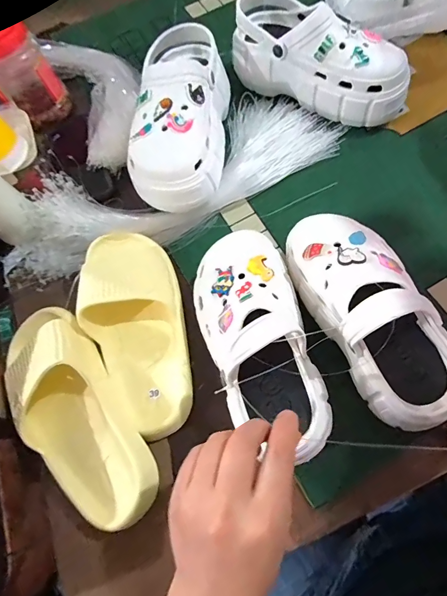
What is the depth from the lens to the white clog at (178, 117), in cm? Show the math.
Edges: (187, 22), (171, 212)
Actual span across the line of sight ≈ 24.5 cm
Apparent span = √((187 - 171)² + (212 - 22)²) = 191 px
Focal length ≈ 370 px
Distance = focal length · actual span / apparent span = 370 · 24.5 / 191 = 47.5 cm
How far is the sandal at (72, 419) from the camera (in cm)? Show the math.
Edges: (23, 324), (128, 527)
Actual span across the line of sight ≈ 23.0 cm
Apparent span = √((128 - 23)² + (527 - 324)²) = 229 px
Distance = focal length · actual span / apparent span = 370 · 23.0 / 229 = 37.2 cm
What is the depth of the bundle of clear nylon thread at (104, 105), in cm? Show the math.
Edges: (62, 42), (115, 172)
Actual span across the line of sight ≈ 22.0 cm
Apparent span = √((115 - 62)² + (172 - 42)²) = 140 px
Distance = focal length · actual span / apparent span = 370 · 22.0 / 140 = 58.1 cm
